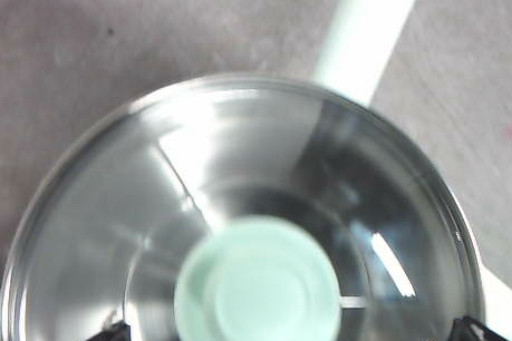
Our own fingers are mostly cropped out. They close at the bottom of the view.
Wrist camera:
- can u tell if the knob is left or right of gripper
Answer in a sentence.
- For alignment with the knob, the direction of travel is left.
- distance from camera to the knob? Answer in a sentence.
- From the lens, the knob is about 127 millimeters away.
